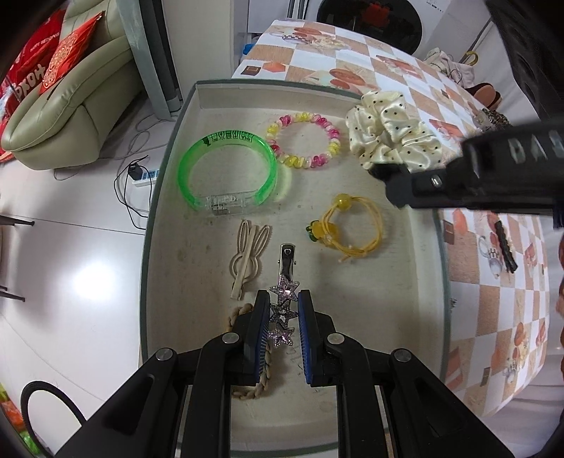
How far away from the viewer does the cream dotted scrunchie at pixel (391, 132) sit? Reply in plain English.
About 15.3 cm from the camera.
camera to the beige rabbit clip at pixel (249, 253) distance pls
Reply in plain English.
That's 14.7 cm.
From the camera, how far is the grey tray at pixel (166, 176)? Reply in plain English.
Roughly 12.9 cm.
